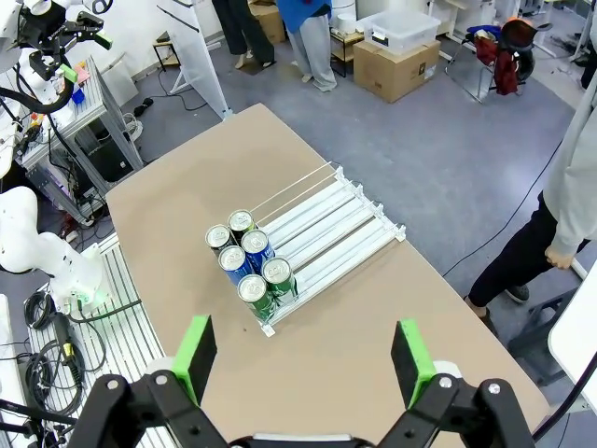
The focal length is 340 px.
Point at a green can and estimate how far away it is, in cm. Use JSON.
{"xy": [276, 271], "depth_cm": 59.2}
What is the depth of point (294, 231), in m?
0.79
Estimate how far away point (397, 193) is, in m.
1.90
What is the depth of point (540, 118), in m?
2.10
